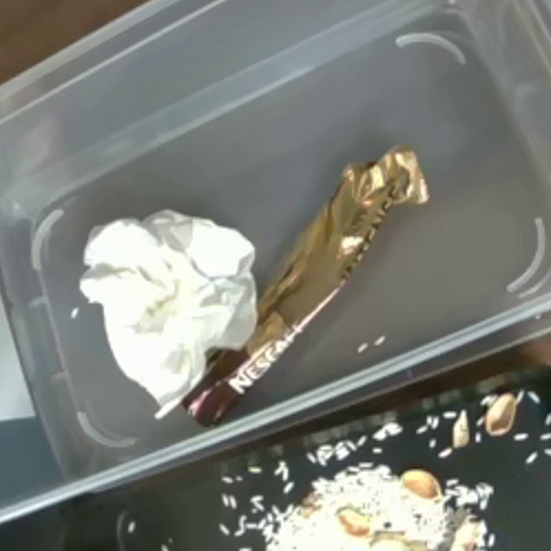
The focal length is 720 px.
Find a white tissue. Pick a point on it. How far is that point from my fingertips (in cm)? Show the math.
Where the fingertips would meet: at (290, 538), depth ≈ 9.5 cm
White tissue: at (169, 279), depth ≈ 35.5 cm
Ahead = object depth - fingertip depth = 35.5 - 9.5 = 26.0 cm
Right of the fingertips ≈ -6.0 cm
Down from the fingertips ≈ -3.2 cm
Straight-line distance = √(ahead² + right² + down²) = √(26.0² + (-6.0)² + (-3.2)²) = 26.9 cm
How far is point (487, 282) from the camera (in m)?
0.357
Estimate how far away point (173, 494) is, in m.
0.392
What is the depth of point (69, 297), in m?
0.424
